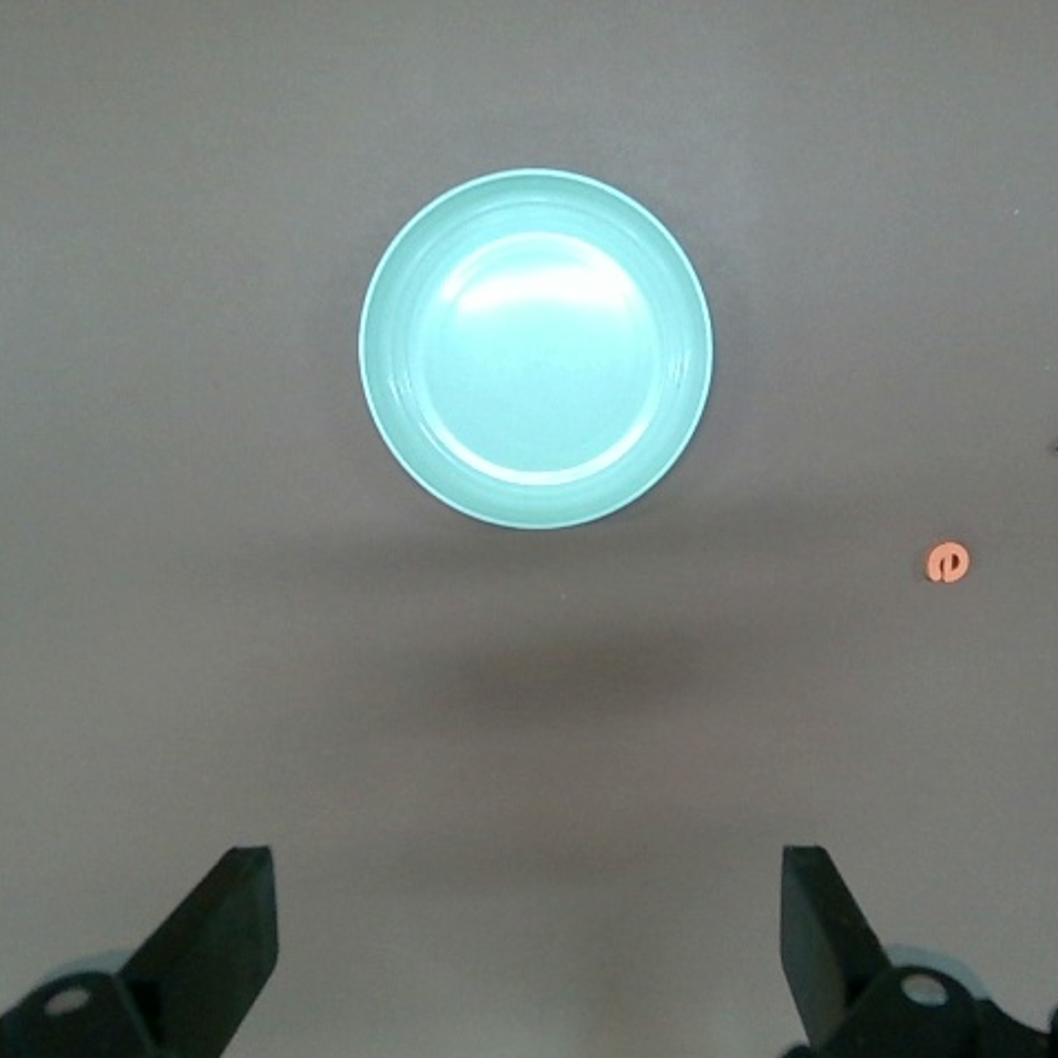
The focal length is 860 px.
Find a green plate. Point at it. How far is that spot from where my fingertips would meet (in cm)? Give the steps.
Where the fingertips would meet: at (530, 865), depth ≈ 16.4 cm
Green plate: at (536, 319), depth ≈ 49.5 cm
Forward = object depth - fingertip depth = 49.5 - 16.4 = 33.1 cm
Right of the fingertips ≈ -1.7 cm
Down from the fingertips ≈ -19.0 cm
Total distance = √(forward² + right² + down²) = √(33.1² + (-1.7)² + (-19.0)²) = 38.2 cm
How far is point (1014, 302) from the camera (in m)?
0.501
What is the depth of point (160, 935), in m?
0.119
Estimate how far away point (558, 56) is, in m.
0.469
